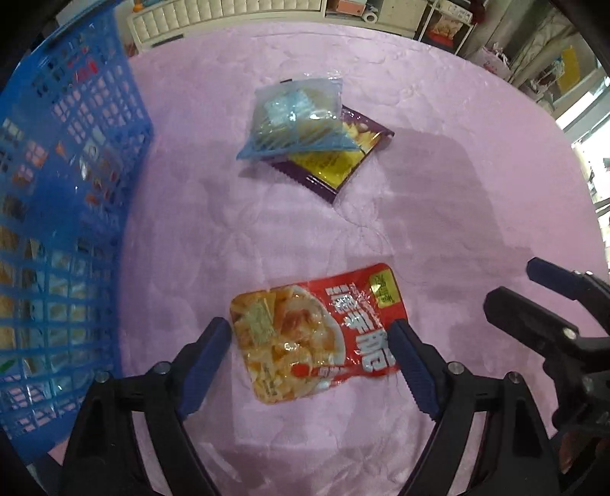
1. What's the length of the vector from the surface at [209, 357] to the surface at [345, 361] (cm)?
6.4cm
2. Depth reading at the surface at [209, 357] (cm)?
8.2cm
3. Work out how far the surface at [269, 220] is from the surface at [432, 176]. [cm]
11.3cm
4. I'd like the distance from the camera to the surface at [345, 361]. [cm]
10.6cm
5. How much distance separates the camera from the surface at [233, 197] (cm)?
12.4cm
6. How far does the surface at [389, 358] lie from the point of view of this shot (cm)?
10.7cm
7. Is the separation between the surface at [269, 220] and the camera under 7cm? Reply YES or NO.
NO
